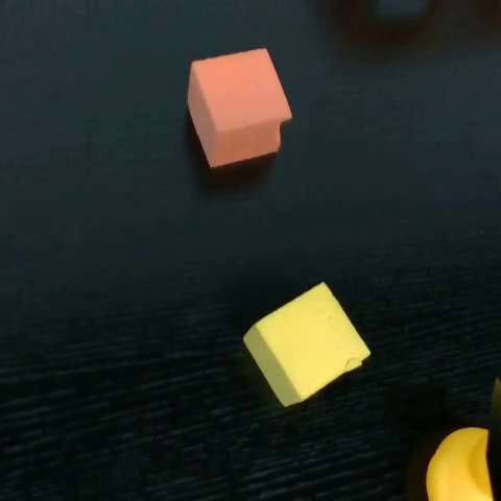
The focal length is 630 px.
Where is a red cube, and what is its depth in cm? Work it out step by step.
Location: (239, 105)
Endpoints: (226, 55), (251, 157)
Size in pixels = sqrt((251 - 226)^2 + (157 - 55)^2) = 105 px
Actual size ≈ 5.0 cm
Distance = focal length * actual size / size in pixels = 630 * 5.0 / 105 = 30.0 cm
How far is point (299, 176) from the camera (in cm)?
32.4
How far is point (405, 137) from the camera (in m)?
0.346
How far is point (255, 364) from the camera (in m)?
0.288
